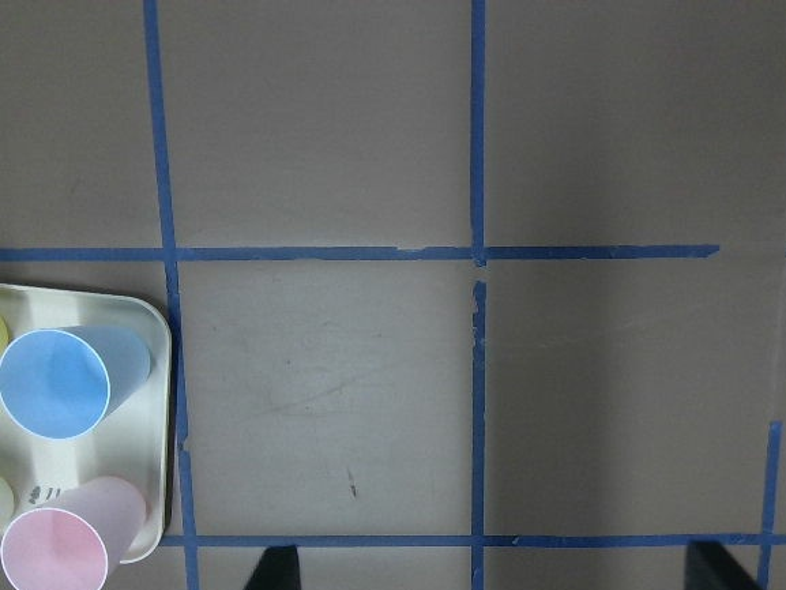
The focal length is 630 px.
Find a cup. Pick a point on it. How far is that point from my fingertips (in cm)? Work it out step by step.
Where the fingertips would meet: at (488, 555), depth ~ 16.0 cm
Cup: at (61, 548), depth ~ 44.9 cm
Forward = object depth - fingertip depth = 44.9 - 16.0 = 28.9 cm
Right of the fingertips ~ -28.4 cm
Down from the fingertips ~ 10.1 cm
Total distance = sqrt(forward**2 + right**2 + down**2) = sqrt(28.9**2 + (-28.4)**2 + 10.1**2) = 41.8 cm
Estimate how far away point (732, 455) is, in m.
0.515
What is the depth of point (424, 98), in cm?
46.9
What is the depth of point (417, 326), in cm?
49.8
